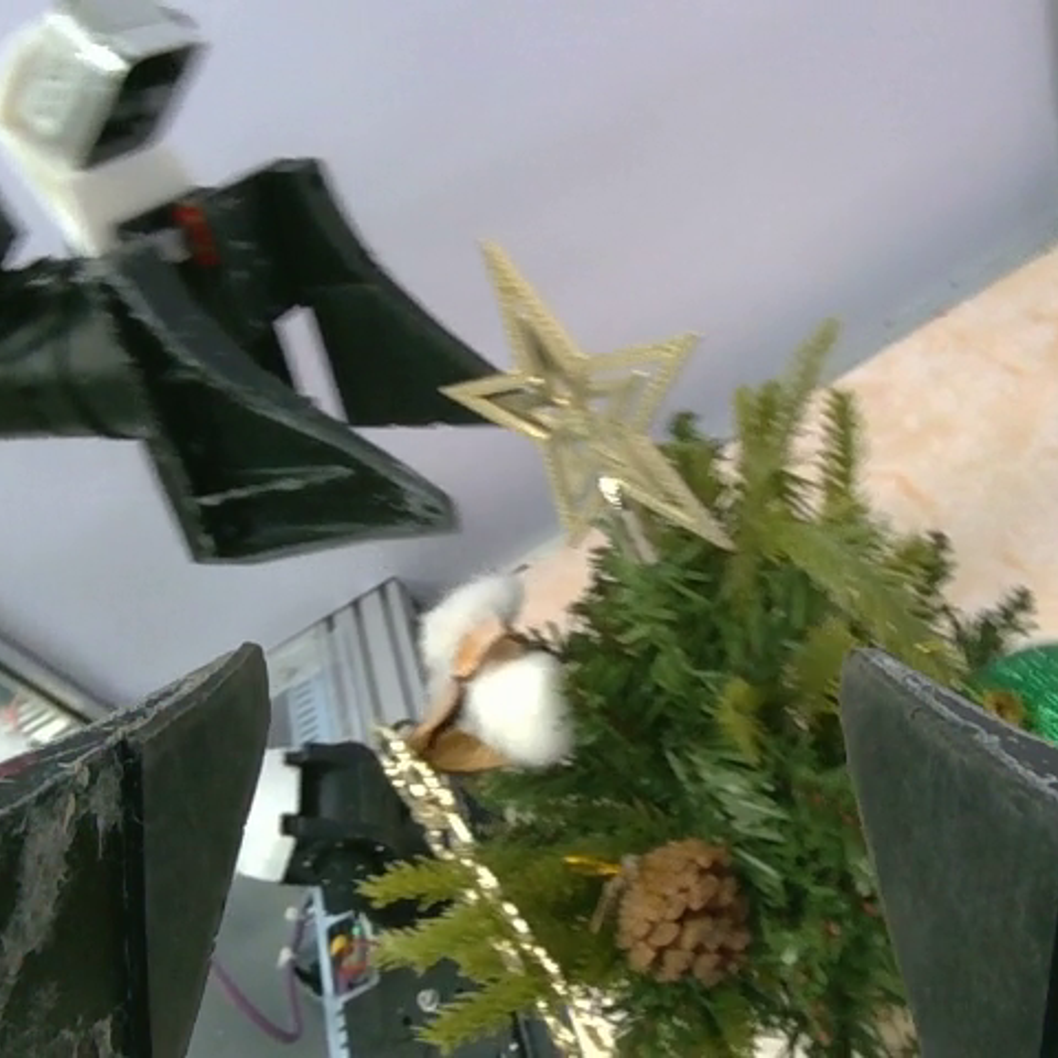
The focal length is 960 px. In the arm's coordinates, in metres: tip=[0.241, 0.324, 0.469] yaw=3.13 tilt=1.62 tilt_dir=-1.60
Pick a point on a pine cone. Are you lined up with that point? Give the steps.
Pine cone: at (684, 935)
Spot straight below the gripper: (783, 967)
Gap right in the image ≈ -0.023 m
Gap up in the image ≈ 0.007 m
Image right, in the arm's axes = (cos(yaw), sin(yaw)) = (cos(3.13), sin(3.13)) = (-1.000, 0.012)
Image up, in the arm's axes = (-sin(yaw), cos(yaw)) = (-0.012, -1.000)
Move = gap right × image right + gap up × image up = -0.023 × (-1.000, 0.012) + 0.007 × (-0.012, -1.000) = (0.023, -0.007) m
New position = tip + move = (0.241, 0.324) + (0.023, -0.007) = (0.264, 0.317) m
Length of the move = √(0.023² + (-0.007)²) = 0.024 m
Lined up (within 0.02 m)? 0.024 ≥ 0.02, so no
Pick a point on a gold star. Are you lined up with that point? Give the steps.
Gold star: at (580, 402)
Spot straight below the gripper: (783, 967)
Gap right in the image ≈ -0.007 m
Gap up in the image ≈ 0.100 m
Image right, in the arm's axes = (cos(yaw), sin(yaw)) = (cos(3.13), sin(3.13)) = (-1.000, 0.012)
Image up, in the arm's axes = (-sin(yaw), cos(yaw)) = (-0.012, -1.000)
Move = gap right × image right + gap up × image up = -0.007 × (-1.000, 0.012) + 0.100 × (-0.012, -1.000) = (0.006, -0.100) m
New position = tip + move = (0.241, 0.324) + (0.006, -0.100) = (0.247, 0.224) m
Length of the move = √(0.006² + (-0.100)²) = 0.100 m
Lined up (within 0.02 m)? 0.100 ≥ 0.02, so no
